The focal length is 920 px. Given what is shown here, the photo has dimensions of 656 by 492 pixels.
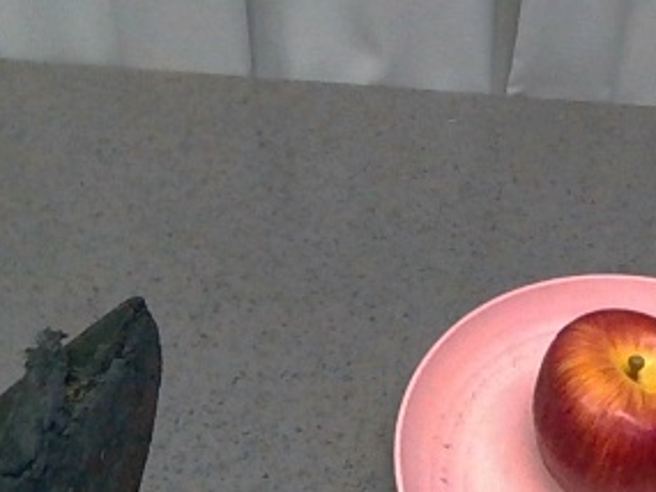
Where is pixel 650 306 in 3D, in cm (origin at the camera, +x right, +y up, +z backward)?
(17.0, -3.3, -47.2)

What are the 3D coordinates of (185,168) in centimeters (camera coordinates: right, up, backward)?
(-9.4, 5.2, -62.8)

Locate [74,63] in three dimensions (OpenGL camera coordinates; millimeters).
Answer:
(-200, 147, -752)

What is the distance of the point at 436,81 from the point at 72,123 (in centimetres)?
27.1

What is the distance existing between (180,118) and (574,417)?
16.07 inches

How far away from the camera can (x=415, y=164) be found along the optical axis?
0.63 meters

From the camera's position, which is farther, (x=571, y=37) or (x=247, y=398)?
(x=571, y=37)

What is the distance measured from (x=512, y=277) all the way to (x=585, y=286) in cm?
6.2

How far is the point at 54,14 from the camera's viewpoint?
0.73 m

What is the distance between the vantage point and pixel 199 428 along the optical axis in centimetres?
45.2

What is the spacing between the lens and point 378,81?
0.72 m

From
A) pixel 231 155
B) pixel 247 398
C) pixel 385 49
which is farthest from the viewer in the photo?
pixel 385 49

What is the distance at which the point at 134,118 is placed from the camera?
2.233 feet

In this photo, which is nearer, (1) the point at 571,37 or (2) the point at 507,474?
(2) the point at 507,474

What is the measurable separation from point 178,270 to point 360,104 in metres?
0.22

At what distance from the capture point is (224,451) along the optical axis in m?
0.44

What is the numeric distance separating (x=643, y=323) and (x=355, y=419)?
5.77 inches

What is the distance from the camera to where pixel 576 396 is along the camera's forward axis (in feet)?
1.20

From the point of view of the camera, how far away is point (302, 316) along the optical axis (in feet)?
1.68

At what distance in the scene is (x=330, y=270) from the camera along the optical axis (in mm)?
541

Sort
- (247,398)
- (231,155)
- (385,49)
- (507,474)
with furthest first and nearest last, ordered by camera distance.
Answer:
1. (385,49)
2. (231,155)
3. (247,398)
4. (507,474)

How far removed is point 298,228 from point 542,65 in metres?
0.25

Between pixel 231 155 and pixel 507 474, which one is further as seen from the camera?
pixel 231 155
